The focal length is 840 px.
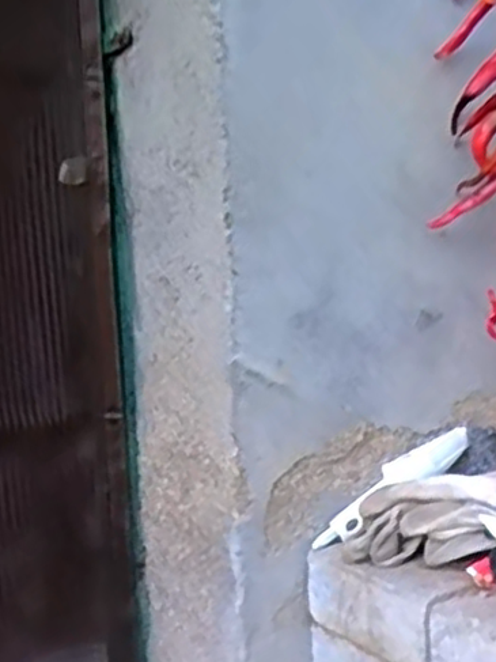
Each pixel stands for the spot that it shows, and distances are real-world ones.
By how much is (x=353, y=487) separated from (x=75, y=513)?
11.48 inches

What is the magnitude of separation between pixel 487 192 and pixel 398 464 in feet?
0.862

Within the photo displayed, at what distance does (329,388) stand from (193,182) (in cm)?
21.6

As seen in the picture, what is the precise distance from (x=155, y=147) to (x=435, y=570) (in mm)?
452

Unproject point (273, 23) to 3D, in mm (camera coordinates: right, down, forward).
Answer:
(21, -251, 703)

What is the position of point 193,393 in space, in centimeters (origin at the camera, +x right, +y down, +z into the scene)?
(-4.9, 5.7, 75.9)

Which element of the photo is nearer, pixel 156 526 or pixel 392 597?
pixel 392 597

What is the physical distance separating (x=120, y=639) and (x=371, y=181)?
0.547 metres

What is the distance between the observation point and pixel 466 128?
2.574 ft

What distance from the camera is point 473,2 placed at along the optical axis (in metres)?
0.812

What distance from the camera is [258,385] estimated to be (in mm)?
696

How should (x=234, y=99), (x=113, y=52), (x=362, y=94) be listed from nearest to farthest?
(x=234, y=99), (x=362, y=94), (x=113, y=52)

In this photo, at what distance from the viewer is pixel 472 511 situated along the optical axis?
0.653 metres

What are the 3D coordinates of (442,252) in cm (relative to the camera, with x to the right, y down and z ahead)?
(18.5, -7.4, 80.0)

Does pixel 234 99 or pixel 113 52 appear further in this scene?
pixel 113 52

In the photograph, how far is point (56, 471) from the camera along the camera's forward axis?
32.21 inches

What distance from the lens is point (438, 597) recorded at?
592mm

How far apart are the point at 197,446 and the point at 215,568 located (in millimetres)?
111

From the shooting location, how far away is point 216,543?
0.726 metres

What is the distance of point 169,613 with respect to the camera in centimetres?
84.2

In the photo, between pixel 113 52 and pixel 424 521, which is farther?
pixel 113 52

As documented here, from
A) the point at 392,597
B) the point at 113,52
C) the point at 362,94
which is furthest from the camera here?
the point at 113,52

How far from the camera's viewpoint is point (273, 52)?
70.4 cm
